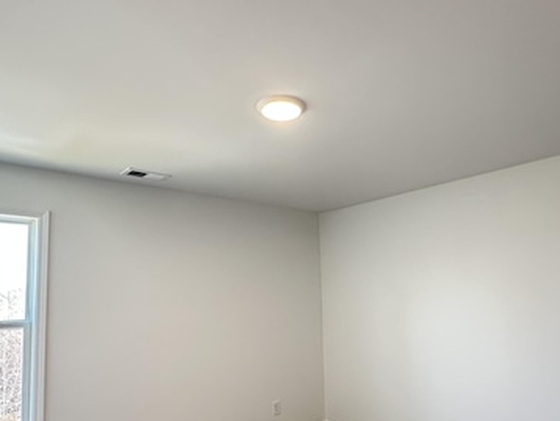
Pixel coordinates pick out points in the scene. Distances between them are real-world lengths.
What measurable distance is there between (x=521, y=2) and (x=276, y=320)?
3.54 m

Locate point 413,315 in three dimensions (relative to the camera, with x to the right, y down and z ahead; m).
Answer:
(1.29, 1.01, 3.74)

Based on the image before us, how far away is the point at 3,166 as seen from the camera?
126 inches

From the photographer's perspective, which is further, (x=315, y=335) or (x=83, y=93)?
(x=315, y=335)

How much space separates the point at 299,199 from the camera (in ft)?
14.1

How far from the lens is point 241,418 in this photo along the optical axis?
387 cm

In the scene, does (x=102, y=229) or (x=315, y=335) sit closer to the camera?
(x=102, y=229)

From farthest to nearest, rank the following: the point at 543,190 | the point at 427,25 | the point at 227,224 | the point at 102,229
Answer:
the point at 227,224
the point at 102,229
the point at 543,190
the point at 427,25

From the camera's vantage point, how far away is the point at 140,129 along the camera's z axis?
263 cm

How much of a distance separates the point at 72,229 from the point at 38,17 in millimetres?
2003

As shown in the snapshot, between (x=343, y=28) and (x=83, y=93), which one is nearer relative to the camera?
(x=343, y=28)

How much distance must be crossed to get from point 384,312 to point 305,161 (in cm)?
185

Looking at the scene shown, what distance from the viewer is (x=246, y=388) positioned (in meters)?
3.96

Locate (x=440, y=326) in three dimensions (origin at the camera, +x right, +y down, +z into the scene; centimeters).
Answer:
(146, 106, 351)

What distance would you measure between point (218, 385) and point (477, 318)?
2.42 m

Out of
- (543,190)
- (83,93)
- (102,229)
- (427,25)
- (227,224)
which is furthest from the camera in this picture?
(227,224)

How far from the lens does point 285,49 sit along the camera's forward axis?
179 cm

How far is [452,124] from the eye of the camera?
246 centimetres

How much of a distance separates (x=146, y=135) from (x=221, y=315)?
1928mm

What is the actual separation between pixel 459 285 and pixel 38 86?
10.4ft

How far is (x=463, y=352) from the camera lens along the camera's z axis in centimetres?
329

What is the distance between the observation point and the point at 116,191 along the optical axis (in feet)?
11.9

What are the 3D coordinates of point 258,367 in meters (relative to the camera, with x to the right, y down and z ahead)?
(-0.19, 1.60, 4.09)
